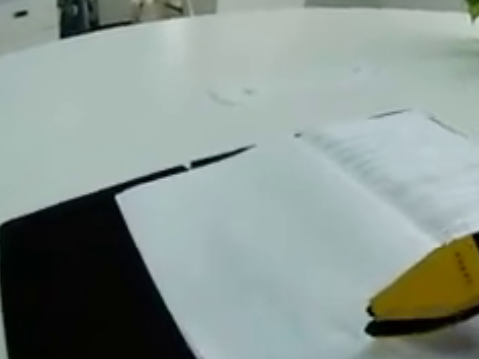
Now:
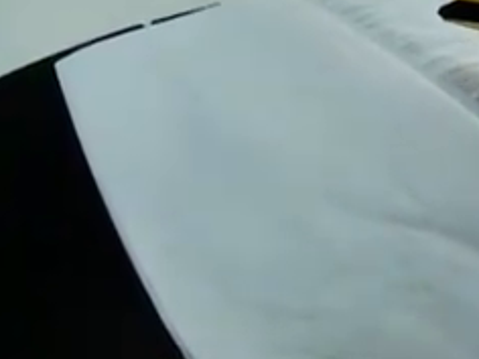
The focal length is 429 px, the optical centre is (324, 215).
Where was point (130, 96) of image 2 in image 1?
[182, 236]
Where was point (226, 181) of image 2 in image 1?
[260, 309]
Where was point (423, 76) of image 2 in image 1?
[408, 219]
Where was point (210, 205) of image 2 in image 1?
[250, 326]
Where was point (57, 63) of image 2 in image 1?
[117, 196]
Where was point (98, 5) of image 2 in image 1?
[141, 141]
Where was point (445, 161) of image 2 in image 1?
hidden
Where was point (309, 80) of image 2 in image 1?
[318, 226]
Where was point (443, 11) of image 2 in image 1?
moved
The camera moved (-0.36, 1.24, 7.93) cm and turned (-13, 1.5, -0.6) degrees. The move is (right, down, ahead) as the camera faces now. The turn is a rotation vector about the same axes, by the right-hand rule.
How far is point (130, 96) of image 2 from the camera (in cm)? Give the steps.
Match in image 1: (182, 236)
Lens distortion: too large to triangulate
Estimated depth ≈ 21.5 cm
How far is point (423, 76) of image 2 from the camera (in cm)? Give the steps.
Match in image 1: (408, 219)
Lens distortion: too large to triangulate
Estimated depth ≈ 24.6 cm
